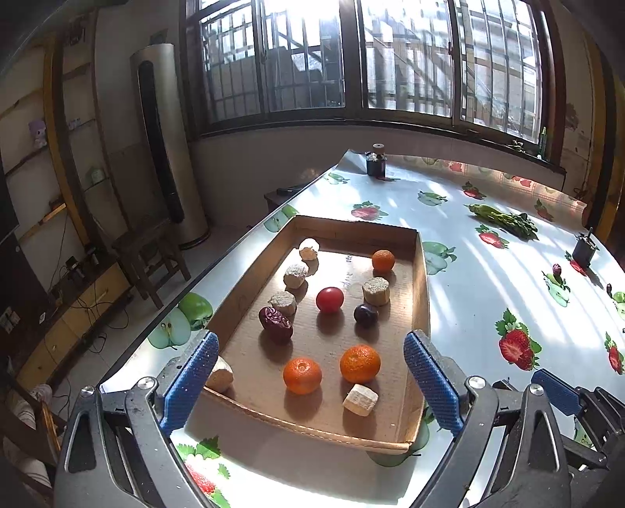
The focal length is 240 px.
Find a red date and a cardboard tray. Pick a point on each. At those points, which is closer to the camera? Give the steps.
Red date: pixel (274, 321), depth ≈ 23.1 cm
Cardboard tray: pixel (259, 392), depth ≈ 19.6 cm
Depths: 19.6 < 23.1
Closer: cardboard tray
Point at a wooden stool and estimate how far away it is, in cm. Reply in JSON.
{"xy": [157, 231], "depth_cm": 123.3}
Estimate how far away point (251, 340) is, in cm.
24.4
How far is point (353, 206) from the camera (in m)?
0.495
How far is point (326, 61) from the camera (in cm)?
109.7
